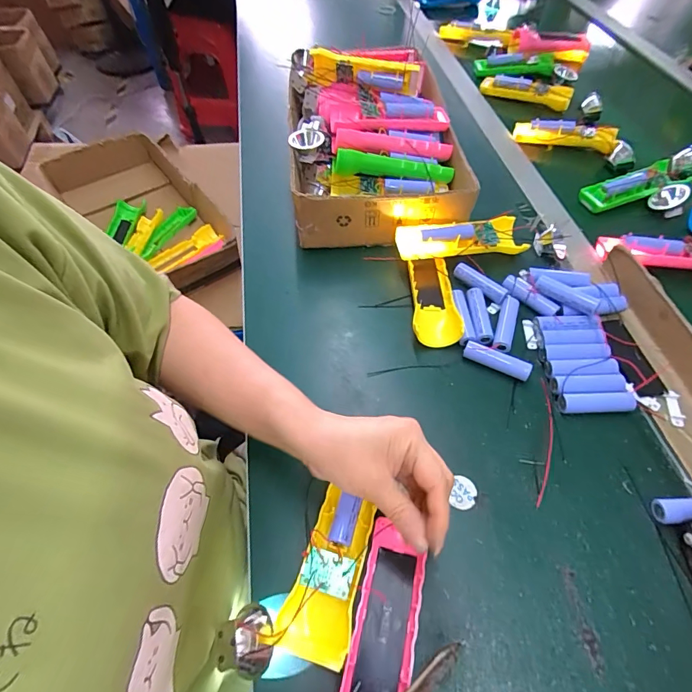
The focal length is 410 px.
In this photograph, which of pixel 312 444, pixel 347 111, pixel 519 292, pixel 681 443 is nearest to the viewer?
pixel 312 444

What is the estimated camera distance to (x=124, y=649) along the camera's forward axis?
0.184 meters

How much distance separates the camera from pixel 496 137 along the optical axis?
2.236 ft

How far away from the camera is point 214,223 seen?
784 millimetres

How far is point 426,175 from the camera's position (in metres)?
0.523

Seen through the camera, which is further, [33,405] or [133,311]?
[133,311]

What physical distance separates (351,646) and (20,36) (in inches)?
109.27

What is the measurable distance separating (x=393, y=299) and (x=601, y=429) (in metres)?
0.244

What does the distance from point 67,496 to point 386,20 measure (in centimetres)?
121.6

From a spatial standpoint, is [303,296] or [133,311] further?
[303,296]

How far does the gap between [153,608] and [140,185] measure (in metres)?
0.919

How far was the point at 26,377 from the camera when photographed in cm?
17.6

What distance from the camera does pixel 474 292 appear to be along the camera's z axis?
0.451 metres

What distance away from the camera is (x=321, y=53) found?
579mm

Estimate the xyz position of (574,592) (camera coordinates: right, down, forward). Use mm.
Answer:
(172, 184, 300)

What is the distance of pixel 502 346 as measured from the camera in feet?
1.352

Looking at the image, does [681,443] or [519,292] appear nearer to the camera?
[681,443]

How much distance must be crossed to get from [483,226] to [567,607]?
382mm

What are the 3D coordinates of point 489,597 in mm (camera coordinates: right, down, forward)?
(108, 187, 300)

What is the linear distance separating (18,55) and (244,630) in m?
2.668

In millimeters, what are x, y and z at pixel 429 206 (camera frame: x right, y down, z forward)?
(98, -161, 464)

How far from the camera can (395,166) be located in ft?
1.680

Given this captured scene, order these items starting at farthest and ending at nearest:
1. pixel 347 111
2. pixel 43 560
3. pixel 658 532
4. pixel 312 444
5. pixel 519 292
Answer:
1. pixel 347 111
2. pixel 519 292
3. pixel 658 532
4. pixel 312 444
5. pixel 43 560
